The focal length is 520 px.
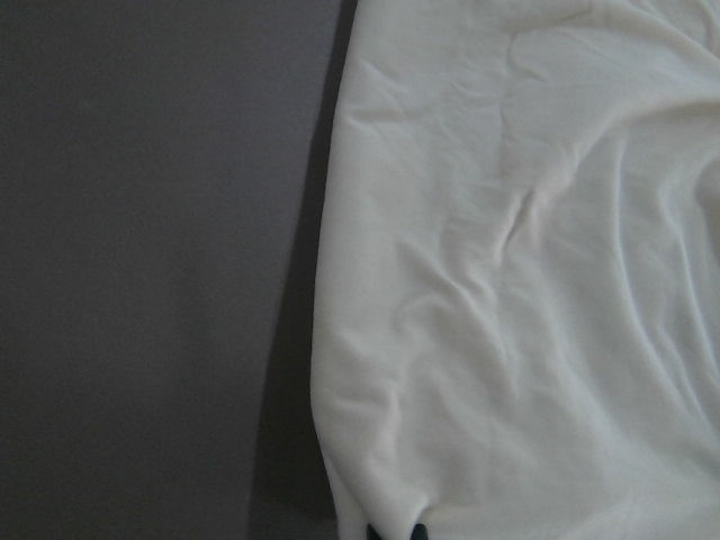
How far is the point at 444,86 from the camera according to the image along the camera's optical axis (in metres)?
0.20

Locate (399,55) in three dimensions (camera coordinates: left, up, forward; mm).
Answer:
(-15, 83, 200)

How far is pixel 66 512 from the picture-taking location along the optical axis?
5.35 inches

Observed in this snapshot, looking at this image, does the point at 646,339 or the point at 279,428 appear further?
the point at 646,339

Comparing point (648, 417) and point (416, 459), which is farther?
point (648, 417)

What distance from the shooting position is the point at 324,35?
0.631 feet

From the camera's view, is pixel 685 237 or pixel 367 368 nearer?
pixel 367 368

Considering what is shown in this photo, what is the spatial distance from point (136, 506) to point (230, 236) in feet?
0.27

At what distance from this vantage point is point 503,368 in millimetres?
196

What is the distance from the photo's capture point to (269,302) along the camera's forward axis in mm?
169

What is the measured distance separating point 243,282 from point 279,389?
1.41 inches

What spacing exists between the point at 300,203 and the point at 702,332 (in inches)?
8.03

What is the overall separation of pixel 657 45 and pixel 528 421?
189mm

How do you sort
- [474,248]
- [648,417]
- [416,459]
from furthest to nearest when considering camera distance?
[648,417] → [474,248] → [416,459]

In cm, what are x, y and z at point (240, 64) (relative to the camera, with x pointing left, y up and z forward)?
(4.0, 7.0, 17.6)

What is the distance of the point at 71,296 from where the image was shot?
5.69 inches

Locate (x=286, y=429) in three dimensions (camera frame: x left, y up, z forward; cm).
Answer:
(2.3, -4.9, 16.5)

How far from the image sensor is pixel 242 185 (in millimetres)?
170

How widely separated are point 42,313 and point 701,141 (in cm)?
28.9

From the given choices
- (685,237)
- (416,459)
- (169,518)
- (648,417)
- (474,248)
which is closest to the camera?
(169,518)

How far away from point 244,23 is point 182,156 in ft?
0.18

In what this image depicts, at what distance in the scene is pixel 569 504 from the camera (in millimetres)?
195

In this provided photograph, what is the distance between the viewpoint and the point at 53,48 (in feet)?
0.50
